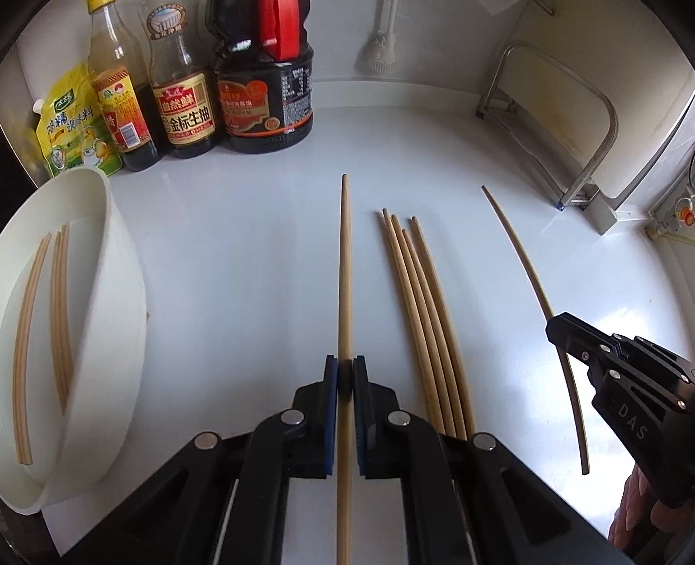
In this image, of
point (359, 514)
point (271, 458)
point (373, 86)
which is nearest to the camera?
point (271, 458)

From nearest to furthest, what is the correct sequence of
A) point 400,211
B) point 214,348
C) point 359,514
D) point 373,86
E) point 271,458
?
1. point 271,458
2. point 359,514
3. point 214,348
4. point 400,211
5. point 373,86

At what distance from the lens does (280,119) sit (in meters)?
0.233

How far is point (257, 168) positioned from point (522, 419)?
32.2 cm

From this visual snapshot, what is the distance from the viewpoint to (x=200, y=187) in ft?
0.776

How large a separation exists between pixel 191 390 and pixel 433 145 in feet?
1.137

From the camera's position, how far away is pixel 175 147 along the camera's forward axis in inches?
9.56

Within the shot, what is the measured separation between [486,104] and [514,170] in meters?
0.148

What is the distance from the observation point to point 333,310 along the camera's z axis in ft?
0.613

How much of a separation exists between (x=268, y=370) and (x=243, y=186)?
17.2cm

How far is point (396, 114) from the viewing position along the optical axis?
0.330m

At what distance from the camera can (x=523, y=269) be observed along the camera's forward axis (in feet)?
0.724

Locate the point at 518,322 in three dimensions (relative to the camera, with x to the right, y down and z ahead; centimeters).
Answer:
(14.0, 3.1, 19.5)

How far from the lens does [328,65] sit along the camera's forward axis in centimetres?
27.7

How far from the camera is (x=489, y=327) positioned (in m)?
0.190

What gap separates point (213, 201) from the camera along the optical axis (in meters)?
0.228

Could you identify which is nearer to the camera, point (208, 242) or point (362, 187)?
point (208, 242)

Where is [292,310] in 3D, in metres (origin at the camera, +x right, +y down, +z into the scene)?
(-0.037, 0.019, 0.184)

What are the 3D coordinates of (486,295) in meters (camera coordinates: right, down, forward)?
(0.111, 0.010, 0.203)

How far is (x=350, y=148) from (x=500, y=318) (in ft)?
0.737

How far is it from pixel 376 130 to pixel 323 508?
0.370 meters

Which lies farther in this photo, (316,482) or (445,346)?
(445,346)

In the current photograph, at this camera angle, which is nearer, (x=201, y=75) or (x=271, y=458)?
(x=271, y=458)
